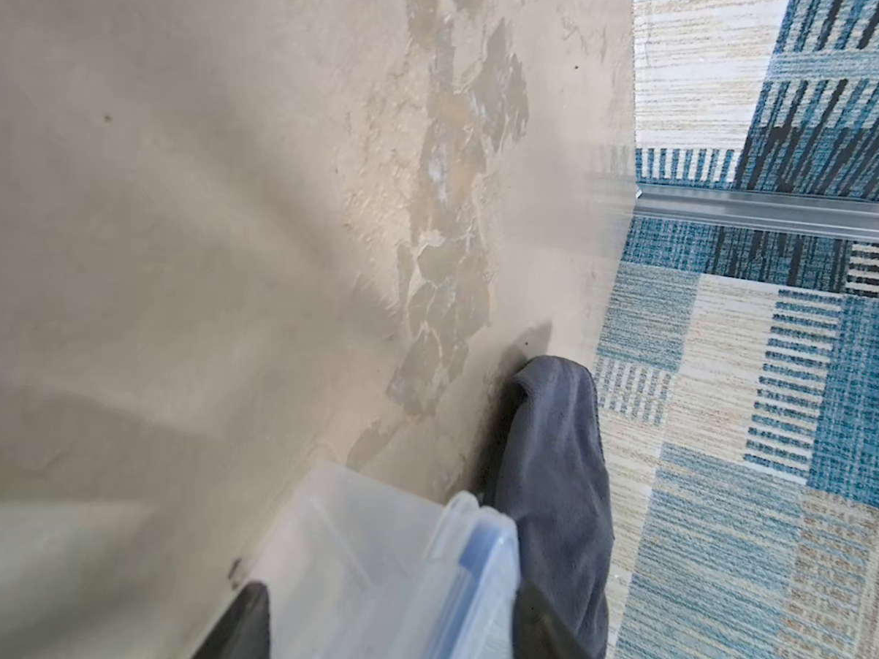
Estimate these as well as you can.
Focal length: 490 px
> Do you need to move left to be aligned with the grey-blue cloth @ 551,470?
no
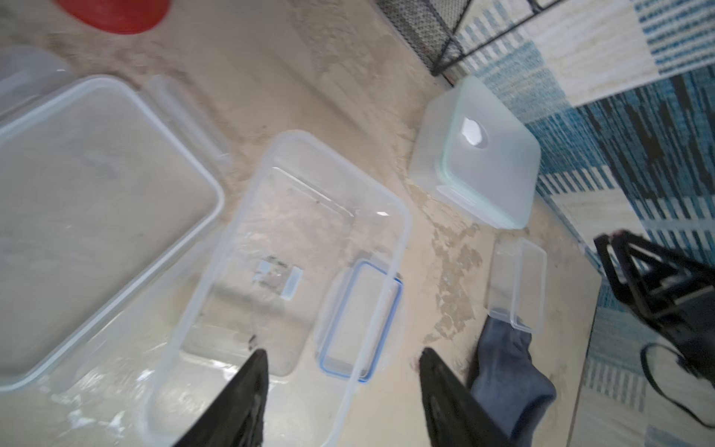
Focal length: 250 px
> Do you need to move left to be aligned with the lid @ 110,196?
yes
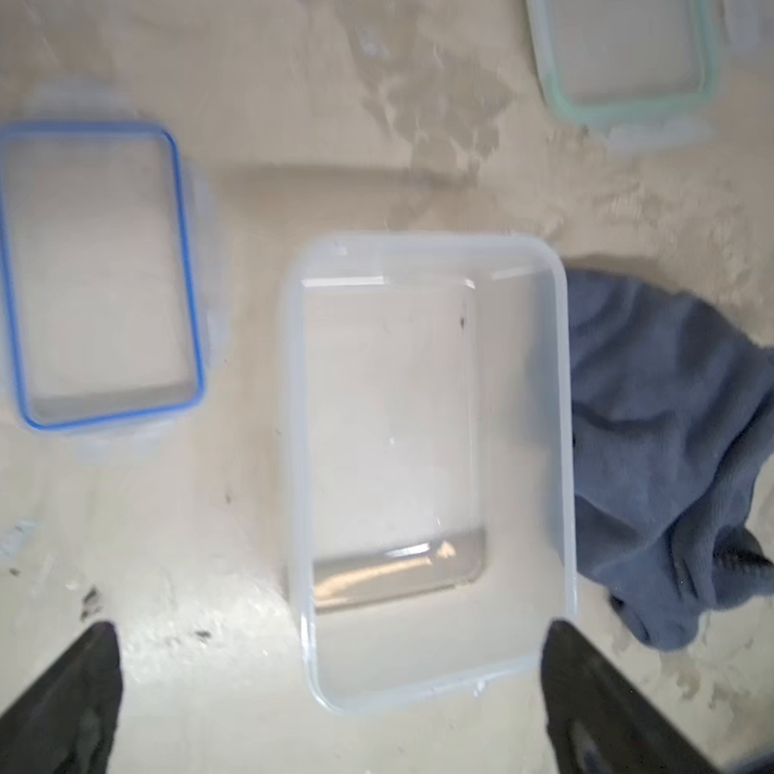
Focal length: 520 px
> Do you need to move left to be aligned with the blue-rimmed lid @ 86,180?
yes
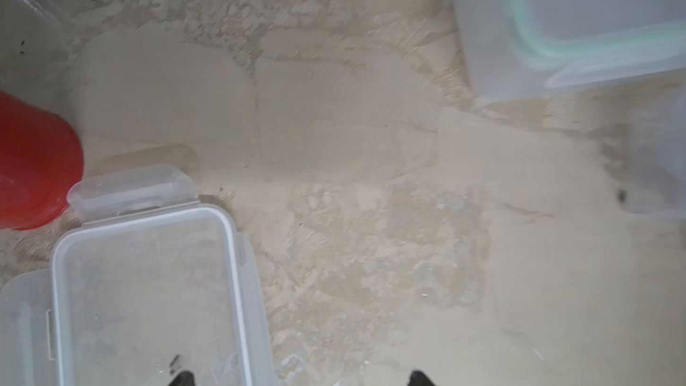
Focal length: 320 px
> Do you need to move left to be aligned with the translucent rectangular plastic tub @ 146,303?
yes
